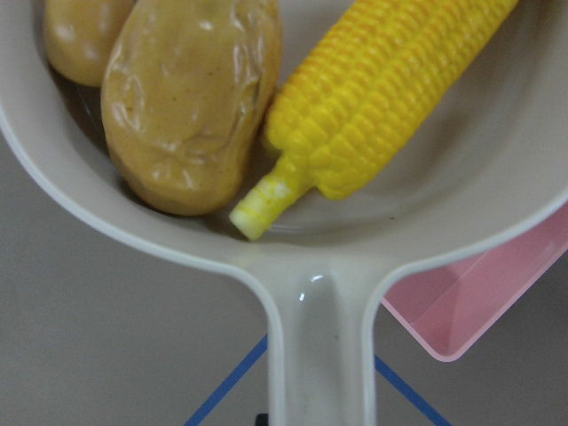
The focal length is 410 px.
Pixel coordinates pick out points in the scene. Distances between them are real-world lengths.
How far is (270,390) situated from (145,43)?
0.115 metres

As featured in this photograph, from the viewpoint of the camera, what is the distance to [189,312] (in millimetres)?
406

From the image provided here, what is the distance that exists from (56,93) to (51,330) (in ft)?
1.090

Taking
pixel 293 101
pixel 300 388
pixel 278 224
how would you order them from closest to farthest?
pixel 300 388
pixel 293 101
pixel 278 224

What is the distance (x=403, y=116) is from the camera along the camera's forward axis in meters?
0.145

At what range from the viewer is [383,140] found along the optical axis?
145 millimetres

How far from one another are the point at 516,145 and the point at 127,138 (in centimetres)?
14.4

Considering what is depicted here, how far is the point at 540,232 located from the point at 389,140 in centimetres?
28.3

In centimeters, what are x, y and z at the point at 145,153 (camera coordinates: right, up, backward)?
(-4.7, 2.1, -14.0)

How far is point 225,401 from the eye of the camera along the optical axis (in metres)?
0.394

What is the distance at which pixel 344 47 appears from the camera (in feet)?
0.464

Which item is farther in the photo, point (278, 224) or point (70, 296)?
point (70, 296)

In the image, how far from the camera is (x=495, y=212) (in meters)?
0.136

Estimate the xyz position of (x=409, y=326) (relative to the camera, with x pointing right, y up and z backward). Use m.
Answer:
(0.092, -0.081, -0.302)

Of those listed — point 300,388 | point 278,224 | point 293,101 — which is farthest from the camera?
point 278,224

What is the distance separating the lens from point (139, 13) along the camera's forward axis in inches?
5.27

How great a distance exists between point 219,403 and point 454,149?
0.330m

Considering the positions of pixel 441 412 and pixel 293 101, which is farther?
pixel 441 412

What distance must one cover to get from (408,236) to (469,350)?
0.306 metres

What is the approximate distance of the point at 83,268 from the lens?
41.5cm

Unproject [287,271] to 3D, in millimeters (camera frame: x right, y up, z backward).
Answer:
(1, -18, -135)

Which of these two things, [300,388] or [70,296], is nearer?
[300,388]

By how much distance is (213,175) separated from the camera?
0.473 feet
